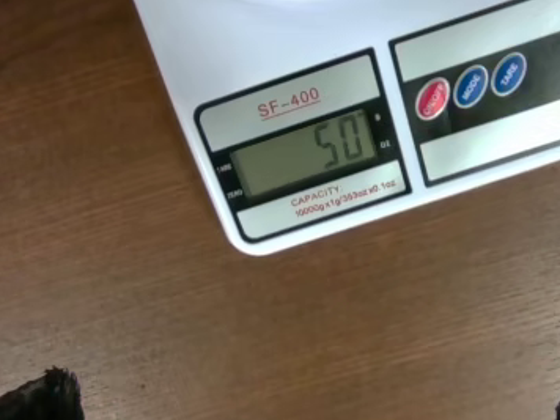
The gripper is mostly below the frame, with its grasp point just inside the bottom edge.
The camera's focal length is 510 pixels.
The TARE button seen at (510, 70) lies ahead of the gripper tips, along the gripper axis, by 12 cm.
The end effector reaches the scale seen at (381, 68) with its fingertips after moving 2 cm to the right, 4 cm up and 12 cm forward.
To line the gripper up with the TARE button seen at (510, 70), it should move 7 cm to the right and 4 cm up.
